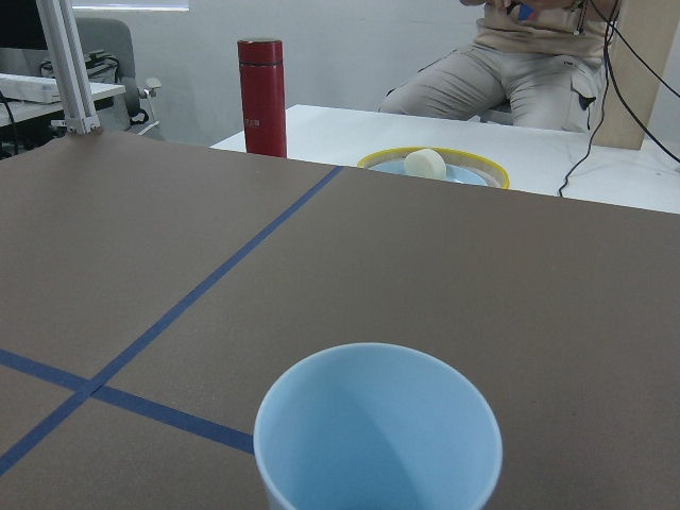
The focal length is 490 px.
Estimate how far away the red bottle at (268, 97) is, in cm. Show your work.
Physical size: about 6.0 cm
Endpoints: (242, 99), (284, 97)
Size in the image = sqrt((284 - 242)^2 + (99 - 97)^2) = 42 px
Depth = focal length * physical size / size in the image = 490 * 6.0 / 42 = 70.0 cm
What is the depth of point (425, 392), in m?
0.186
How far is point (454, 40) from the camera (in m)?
2.217
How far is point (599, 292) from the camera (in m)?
0.373
